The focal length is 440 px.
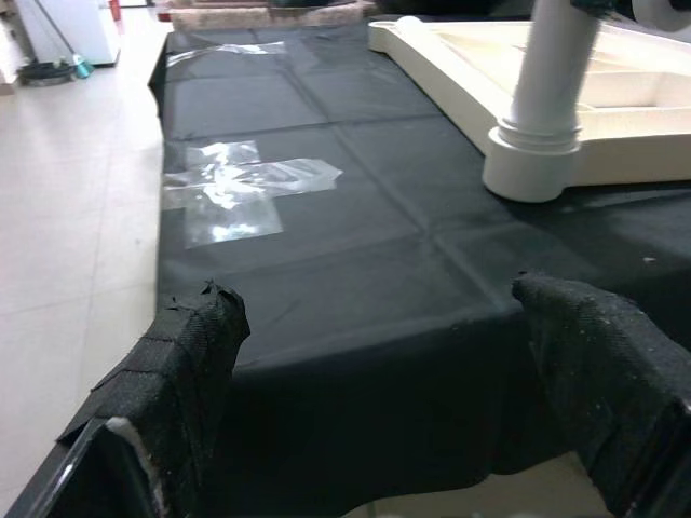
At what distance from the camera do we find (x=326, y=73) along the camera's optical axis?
0.546 metres

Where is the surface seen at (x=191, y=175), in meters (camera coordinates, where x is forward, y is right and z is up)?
(0.318, -0.117, 0.059)

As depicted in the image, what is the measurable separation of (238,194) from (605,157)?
0.805 ft

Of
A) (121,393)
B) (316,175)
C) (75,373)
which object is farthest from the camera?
(75,373)

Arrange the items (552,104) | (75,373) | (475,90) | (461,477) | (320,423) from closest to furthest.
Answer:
(320,423) → (461,477) → (552,104) → (475,90) → (75,373)

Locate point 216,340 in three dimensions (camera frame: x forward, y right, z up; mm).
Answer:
(84, -26, -16)

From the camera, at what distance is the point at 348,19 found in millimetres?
1166

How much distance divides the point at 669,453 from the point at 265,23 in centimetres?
124.6

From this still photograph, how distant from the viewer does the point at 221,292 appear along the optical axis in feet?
0.300

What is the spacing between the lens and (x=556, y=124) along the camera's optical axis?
264 mm

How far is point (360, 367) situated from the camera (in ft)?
0.596

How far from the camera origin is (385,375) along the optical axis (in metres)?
0.184

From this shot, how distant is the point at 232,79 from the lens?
1.725ft

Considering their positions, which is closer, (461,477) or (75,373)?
(461,477)

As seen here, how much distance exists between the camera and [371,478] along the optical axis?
20.4 centimetres

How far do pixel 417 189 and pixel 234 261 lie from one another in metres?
0.139

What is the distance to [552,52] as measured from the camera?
24.2cm

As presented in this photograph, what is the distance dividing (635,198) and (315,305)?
234mm

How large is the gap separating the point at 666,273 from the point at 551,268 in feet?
0.191

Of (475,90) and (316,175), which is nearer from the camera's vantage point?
(316,175)

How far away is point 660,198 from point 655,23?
0.145 meters

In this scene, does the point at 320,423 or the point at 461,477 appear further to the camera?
the point at 461,477

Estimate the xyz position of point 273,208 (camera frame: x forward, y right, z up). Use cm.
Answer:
(28.1, -5.0, 3.1)
